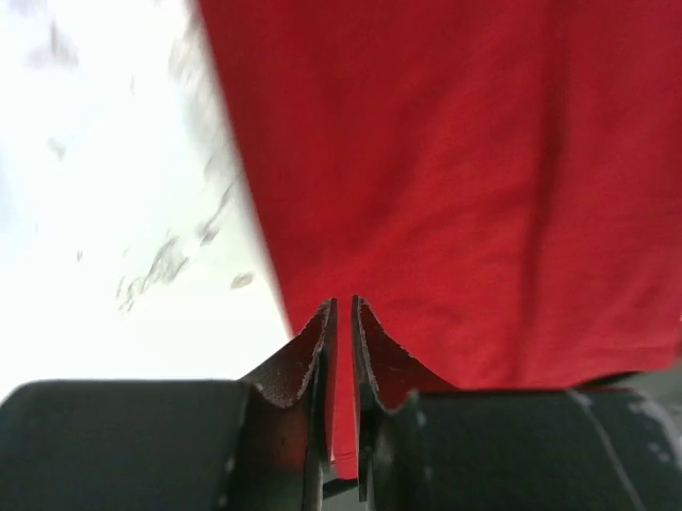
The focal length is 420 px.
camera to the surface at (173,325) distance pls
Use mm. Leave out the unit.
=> 179
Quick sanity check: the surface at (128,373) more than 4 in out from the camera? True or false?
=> true
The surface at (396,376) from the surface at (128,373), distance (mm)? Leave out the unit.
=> 150
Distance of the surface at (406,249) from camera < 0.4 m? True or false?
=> true
